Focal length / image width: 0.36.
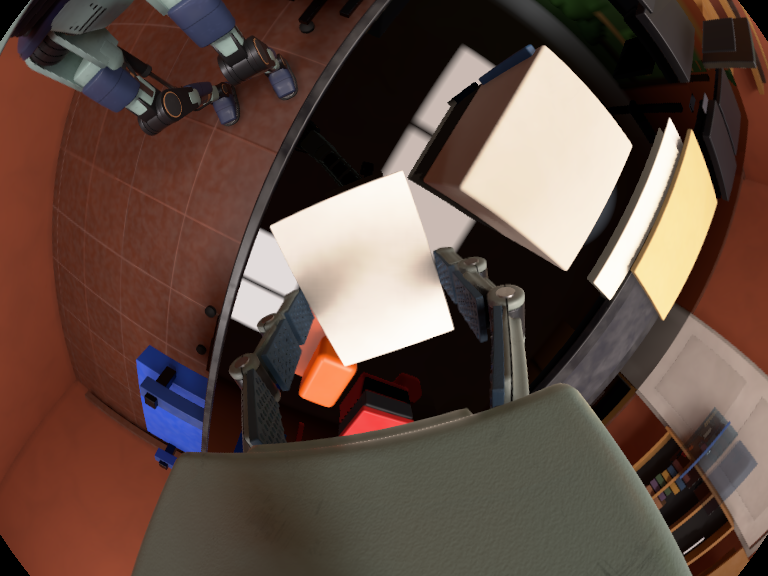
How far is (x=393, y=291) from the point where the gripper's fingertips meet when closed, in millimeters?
21

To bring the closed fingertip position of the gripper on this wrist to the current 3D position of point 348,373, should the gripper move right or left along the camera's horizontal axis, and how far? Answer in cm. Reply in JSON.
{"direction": "left", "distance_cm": 2.9}

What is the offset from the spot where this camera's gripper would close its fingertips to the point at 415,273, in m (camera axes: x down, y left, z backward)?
(-0.014, -0.029, -0.010)

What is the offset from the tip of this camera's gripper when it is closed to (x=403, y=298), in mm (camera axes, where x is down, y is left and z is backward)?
(2, -21, -17)

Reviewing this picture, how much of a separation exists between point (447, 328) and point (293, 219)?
13.2 cm

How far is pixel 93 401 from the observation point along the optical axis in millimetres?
1368

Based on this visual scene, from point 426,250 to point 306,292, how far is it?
0.085 metres

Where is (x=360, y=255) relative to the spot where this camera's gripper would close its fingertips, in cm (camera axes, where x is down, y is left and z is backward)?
(-2.6, 0.7, -0.3)

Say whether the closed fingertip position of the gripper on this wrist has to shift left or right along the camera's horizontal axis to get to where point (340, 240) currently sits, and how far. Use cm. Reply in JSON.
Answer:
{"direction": "left", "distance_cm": 1.9}

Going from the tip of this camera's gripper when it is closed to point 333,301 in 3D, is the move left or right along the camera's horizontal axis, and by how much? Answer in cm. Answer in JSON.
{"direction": "left", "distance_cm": 2.7}

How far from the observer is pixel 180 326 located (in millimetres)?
1193

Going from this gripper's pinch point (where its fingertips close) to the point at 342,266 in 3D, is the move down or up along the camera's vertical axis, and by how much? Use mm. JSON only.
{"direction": "up", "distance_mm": 19}

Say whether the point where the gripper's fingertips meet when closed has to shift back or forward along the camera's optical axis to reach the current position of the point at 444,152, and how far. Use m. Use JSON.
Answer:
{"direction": "forward", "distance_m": 0.069}

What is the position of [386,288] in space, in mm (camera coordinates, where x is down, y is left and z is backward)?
(0, -2, -184)

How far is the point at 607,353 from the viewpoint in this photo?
0.383 m

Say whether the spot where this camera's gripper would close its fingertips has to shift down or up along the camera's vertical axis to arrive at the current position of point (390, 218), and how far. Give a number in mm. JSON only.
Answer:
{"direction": "up", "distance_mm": 47}

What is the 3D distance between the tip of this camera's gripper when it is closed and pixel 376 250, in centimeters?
2.9

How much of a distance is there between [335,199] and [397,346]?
0.115m

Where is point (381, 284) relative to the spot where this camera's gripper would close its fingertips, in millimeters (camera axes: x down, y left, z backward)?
(-7, -6, -12)

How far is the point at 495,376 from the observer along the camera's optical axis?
7.1 cm
